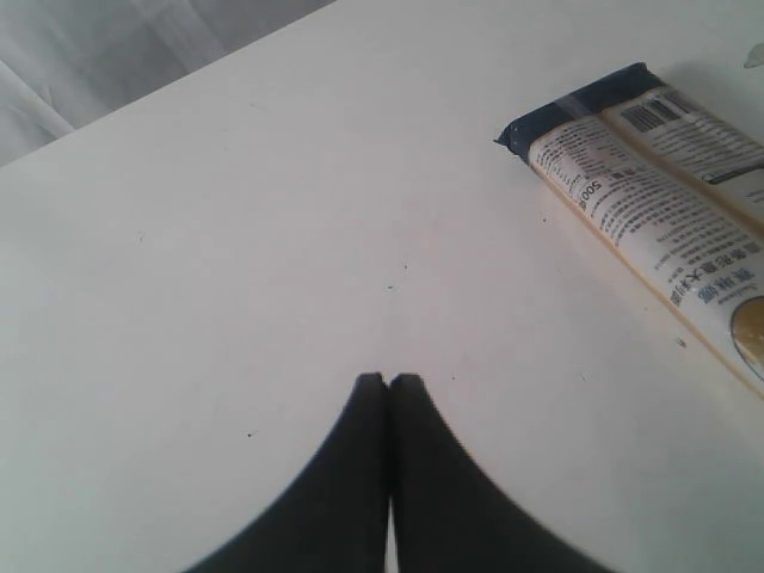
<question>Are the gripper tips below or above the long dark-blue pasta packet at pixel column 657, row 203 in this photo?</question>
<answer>Below.</answer>
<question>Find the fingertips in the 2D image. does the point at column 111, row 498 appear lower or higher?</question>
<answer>Lower.</answer>
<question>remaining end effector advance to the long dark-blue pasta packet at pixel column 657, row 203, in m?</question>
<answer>Around 0.142 m.</answer>
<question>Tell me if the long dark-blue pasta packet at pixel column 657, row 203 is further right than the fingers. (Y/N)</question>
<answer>Y.</answer>
